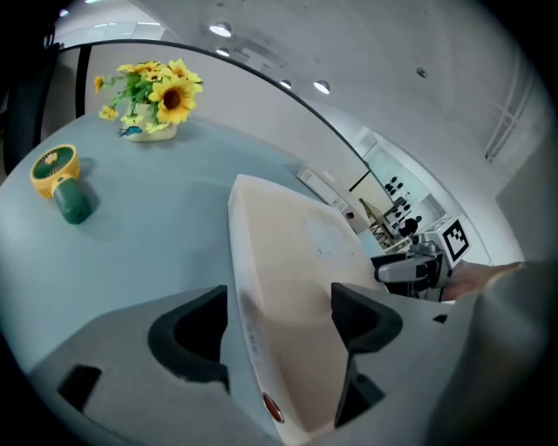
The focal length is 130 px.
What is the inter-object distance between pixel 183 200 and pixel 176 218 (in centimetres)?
3.3

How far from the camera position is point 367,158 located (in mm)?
4272

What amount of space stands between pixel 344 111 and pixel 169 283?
5252 mm

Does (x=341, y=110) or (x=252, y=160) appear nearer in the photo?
(x=252, y=160)

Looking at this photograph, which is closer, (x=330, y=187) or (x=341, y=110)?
(x=330, y=187)

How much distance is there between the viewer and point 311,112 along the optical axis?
50.5 cm

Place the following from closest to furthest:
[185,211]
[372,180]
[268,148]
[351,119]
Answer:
1. [185,211]
2. [268,148]
3. [372,180]
4. [351,119]

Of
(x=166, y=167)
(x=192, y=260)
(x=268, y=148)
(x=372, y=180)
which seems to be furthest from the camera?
(x=372, y=180)

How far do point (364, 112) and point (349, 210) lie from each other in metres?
4.445

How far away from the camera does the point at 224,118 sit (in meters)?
0.429

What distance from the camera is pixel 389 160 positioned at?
3.690 meters

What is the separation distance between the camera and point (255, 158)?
385 millimetres

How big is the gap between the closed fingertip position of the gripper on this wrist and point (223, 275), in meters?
0.073

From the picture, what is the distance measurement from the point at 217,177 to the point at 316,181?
32.3cm

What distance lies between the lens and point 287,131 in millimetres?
555

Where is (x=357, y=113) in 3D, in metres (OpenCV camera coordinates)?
(2.374, -3.192, 2.913)

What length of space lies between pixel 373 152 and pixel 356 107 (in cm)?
191.1

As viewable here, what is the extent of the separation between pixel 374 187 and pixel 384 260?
1416 millimetres

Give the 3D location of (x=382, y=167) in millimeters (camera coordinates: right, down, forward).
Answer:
(3896, -1958, 3927)

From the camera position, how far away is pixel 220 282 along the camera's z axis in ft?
0.416

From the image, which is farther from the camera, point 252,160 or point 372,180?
point 372,180

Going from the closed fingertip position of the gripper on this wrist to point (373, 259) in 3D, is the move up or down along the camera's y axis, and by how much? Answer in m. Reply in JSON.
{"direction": "down", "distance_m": 0.028}

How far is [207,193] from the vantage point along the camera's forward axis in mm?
197

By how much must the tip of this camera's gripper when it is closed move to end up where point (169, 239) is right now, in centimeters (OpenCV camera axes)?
(-12.9, -3.2, 1.3)

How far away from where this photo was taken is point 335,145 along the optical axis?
696mm

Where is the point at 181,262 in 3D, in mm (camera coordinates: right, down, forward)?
(-100, 45, 116)

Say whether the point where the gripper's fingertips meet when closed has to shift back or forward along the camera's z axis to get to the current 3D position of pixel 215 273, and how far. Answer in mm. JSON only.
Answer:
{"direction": "forward", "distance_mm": 21}
